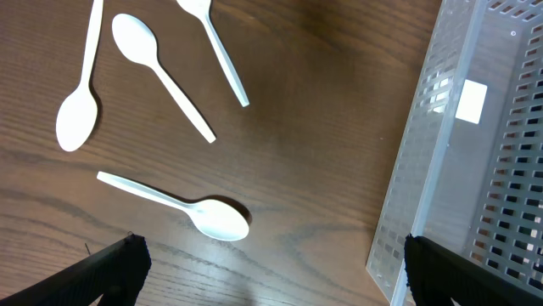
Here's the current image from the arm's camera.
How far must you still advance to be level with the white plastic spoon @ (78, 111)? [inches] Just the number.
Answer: 7.8
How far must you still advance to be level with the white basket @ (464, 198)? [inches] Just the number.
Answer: 7.1
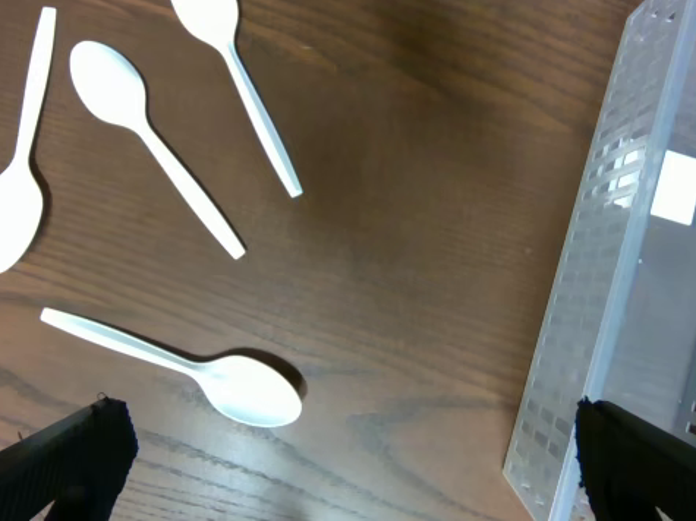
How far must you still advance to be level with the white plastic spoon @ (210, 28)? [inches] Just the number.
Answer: 10.1
